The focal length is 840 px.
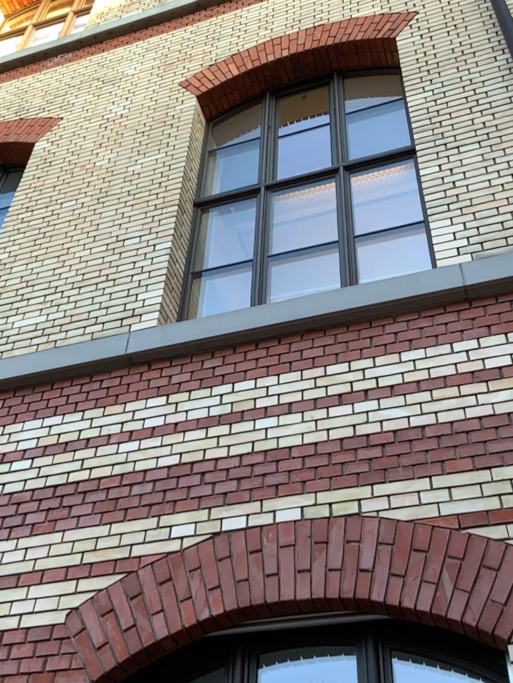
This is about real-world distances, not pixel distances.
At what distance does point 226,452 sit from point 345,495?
700 mm

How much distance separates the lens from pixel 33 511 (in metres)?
4.38

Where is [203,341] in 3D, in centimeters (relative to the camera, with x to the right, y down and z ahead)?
(-31, 0, 484)

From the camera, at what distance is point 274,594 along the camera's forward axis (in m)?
3.63

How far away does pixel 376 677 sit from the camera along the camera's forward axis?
344 cm

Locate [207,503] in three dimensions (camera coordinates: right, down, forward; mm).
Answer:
(-238, 776, 4065)

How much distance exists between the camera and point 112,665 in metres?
3.71

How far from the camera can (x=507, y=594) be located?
330cm

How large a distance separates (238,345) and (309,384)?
0.56 meters

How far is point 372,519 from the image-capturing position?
3716 millimetres

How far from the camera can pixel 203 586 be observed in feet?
12.4

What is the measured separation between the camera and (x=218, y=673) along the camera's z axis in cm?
383

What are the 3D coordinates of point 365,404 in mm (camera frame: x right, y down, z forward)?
(535, 312, 4189)

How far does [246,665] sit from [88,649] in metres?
0.70

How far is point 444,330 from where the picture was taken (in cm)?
434

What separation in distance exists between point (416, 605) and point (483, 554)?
34 centimetres
